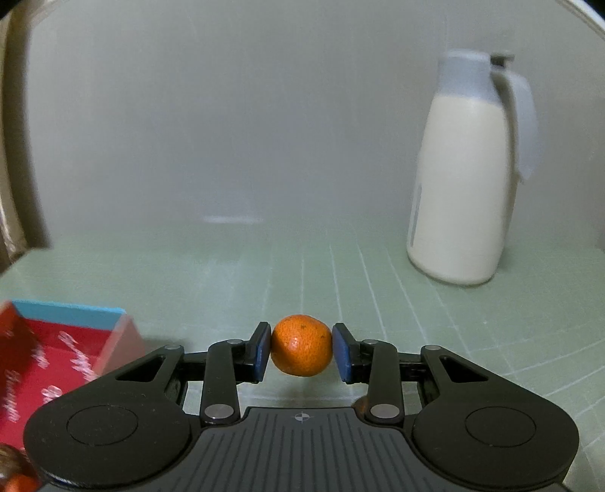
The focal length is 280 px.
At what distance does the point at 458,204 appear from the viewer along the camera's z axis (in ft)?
0.861

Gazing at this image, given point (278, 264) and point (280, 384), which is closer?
point (280, 384)

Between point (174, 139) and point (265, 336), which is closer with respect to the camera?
point (265, 336)

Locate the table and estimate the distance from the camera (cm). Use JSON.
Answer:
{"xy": [227, 287], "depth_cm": 30.1}

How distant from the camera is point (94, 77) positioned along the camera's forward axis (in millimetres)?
301

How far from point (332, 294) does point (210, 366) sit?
0.217m

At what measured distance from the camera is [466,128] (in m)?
0.227

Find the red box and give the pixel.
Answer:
(56, 363)

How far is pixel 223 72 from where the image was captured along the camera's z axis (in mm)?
314

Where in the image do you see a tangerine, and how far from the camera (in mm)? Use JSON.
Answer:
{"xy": [302, 351], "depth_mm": 138}

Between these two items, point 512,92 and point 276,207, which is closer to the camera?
point 512,92

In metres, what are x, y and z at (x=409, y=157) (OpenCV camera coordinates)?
(0.149, -0.144, 0.356)

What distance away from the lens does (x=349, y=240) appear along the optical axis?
0.405m

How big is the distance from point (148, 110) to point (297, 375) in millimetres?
417

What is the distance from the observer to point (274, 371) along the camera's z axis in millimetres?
203

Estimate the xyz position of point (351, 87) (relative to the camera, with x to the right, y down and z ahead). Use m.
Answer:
(0.065, -0.228, 0.319)

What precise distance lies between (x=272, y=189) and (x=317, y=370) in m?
0.298

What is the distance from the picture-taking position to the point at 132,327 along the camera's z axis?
16.5cm

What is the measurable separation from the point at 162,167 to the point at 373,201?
319 mm

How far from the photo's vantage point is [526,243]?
395mm
